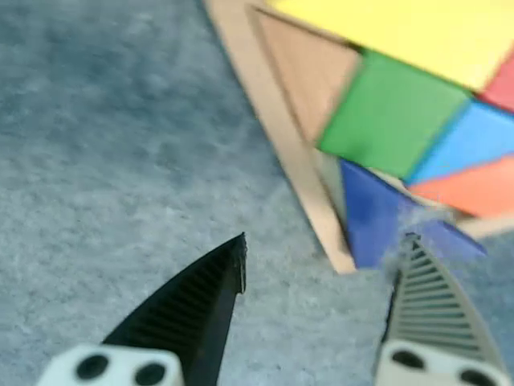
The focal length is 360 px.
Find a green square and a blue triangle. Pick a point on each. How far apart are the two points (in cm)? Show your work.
Green square: at (397, 108), depth ≈ 11.4 cm
Blue triangle: at (375, 205), depth ≈ 13.1 cm
Difference in the image plane ≈ 3.1 cm
Depth difference = 13.1 - 11.4 = 1.7 cm
Total distance = √(difference in the image plane² + depth difference²) = √(3.1² + 1.7²) = 3.5 cm
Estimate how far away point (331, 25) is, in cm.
10.3
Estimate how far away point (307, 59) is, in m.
0.11
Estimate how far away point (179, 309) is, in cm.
9.4
